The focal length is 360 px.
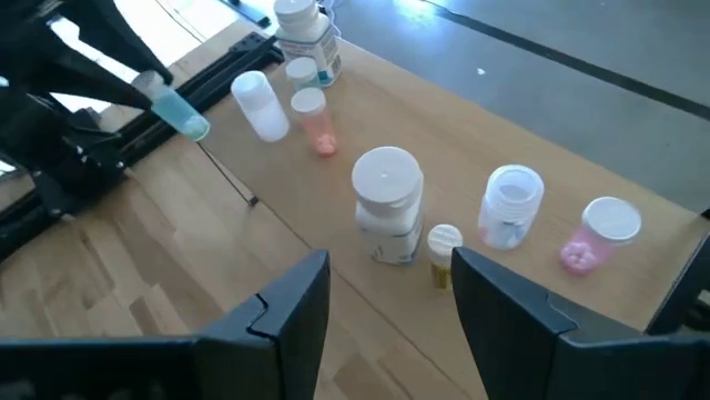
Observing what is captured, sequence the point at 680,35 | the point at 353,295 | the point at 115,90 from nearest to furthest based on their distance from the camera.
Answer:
the point at 115,90 → the point at 353,295 → the point at 680,35

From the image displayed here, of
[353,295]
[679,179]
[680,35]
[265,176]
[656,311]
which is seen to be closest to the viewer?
[656,311]

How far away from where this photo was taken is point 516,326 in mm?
71

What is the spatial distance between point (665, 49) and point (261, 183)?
6.876 ft

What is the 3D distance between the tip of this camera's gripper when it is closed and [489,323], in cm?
3.5

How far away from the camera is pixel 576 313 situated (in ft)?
0.216

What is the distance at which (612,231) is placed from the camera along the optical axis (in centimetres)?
18.9

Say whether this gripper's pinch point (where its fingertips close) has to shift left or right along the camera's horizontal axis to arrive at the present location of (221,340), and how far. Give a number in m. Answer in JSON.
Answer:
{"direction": "left", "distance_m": 0.026}

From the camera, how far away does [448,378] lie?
22.4 centimetres

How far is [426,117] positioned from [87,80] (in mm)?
269

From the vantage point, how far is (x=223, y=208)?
0.509 meters

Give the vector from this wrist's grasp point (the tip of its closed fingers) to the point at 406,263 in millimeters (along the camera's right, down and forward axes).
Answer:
(21, 27, 150)

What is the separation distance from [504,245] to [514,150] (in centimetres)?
9.2

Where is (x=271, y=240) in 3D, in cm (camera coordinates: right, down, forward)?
(-12.0, 5.2, 46.9)

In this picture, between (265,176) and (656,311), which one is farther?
(265,176)

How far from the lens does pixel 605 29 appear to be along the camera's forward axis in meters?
1.773

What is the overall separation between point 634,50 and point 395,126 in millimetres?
1930

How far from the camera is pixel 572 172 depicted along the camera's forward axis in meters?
0.278

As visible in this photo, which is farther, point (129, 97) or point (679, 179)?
point (679, 179)

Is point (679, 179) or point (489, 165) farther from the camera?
point (679, 179)

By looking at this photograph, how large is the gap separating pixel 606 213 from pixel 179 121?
0.313m

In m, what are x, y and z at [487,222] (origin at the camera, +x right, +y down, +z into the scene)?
(0.084, 0.015, 0.240)

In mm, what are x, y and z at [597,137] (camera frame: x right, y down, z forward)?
(964, -259, 1465)

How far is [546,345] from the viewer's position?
0.202 feet

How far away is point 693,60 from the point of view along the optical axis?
1579mm

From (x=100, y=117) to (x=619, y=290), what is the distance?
814 millimetres

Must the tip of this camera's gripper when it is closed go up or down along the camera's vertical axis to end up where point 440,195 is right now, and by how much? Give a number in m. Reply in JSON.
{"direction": "up", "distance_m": 0.023}
